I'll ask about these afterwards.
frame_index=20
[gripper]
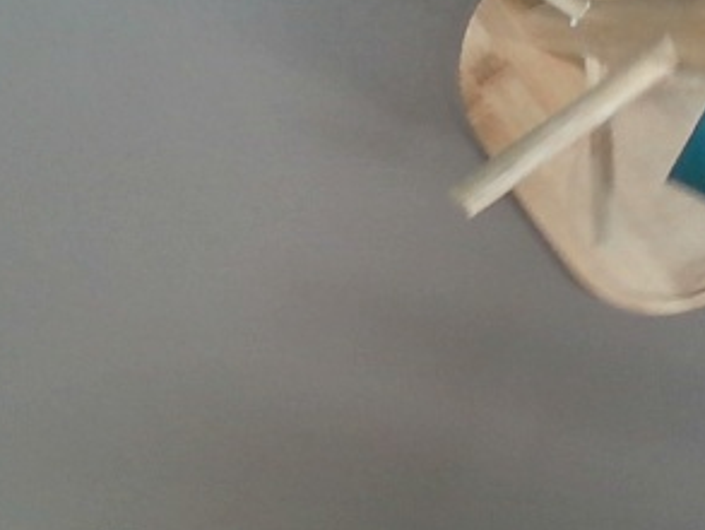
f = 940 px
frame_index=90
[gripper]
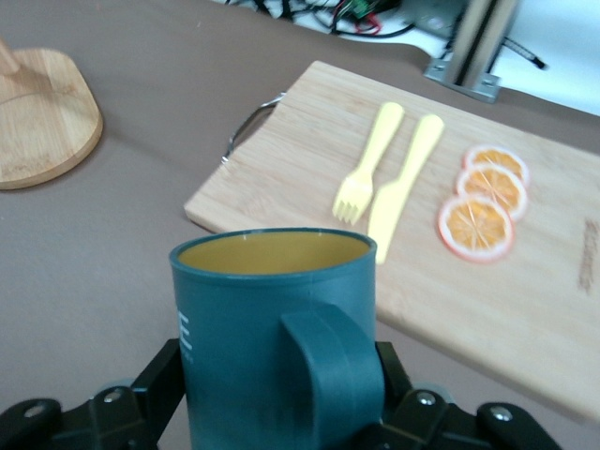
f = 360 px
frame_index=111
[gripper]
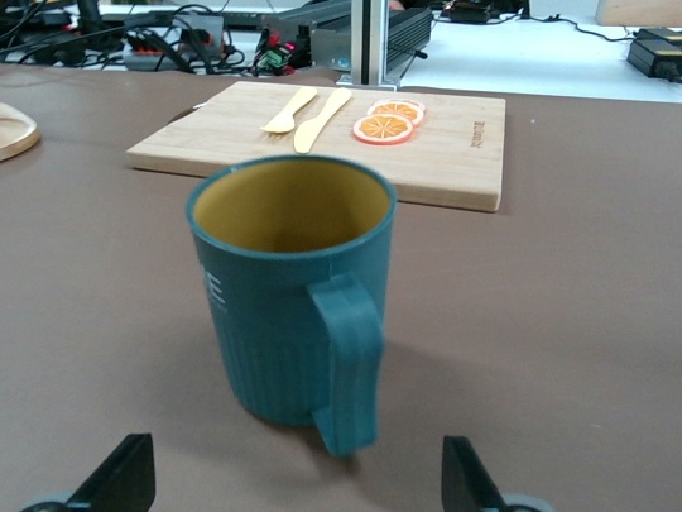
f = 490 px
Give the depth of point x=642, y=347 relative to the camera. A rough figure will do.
26 cm

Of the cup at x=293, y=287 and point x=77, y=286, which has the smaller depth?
the cup at x=293, y=287

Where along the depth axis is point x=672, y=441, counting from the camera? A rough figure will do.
21 cm

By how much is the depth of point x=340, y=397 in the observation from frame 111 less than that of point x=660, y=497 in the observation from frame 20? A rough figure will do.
39 cm

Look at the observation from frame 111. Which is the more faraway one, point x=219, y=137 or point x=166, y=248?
point x=219, y=137

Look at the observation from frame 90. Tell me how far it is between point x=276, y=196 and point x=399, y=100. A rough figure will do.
18 cm

